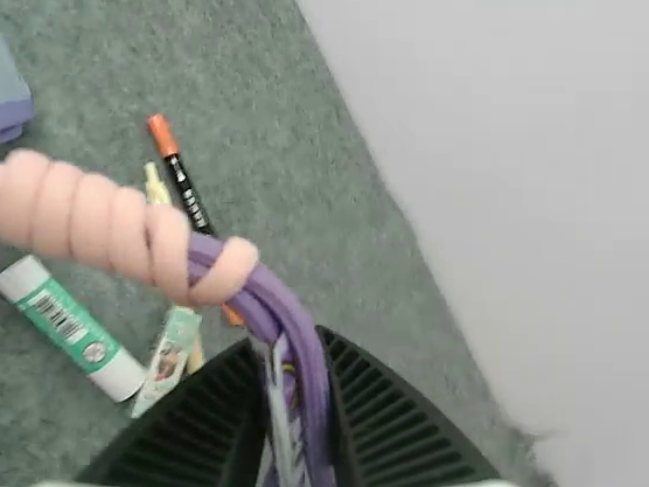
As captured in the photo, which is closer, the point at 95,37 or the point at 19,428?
the point at 19,428

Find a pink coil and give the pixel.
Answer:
[89, 221]

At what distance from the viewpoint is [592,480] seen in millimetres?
605

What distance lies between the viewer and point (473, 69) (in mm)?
428

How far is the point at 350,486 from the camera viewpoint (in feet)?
0.28

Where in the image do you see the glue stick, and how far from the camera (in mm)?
(65,326), 252 mm

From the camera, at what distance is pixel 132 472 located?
0.08 meters

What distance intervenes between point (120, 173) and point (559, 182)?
343 millimetres

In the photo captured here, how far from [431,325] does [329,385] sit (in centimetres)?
43.8

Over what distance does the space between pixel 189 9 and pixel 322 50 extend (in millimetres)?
146

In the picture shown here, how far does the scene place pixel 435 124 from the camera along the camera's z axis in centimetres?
47.0

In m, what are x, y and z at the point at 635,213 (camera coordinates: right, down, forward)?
(0.253, -0.025, 0.421)

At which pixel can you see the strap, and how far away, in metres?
[265,293], 0.091 metres

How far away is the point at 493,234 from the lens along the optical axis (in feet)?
1.64

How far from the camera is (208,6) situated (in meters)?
0.38

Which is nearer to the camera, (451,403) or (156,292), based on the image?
(156,292)

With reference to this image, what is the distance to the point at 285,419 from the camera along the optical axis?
9.9 cm

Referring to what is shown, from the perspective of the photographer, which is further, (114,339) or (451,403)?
(451,403)

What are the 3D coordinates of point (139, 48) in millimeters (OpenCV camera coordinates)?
(-113, -119, 328)
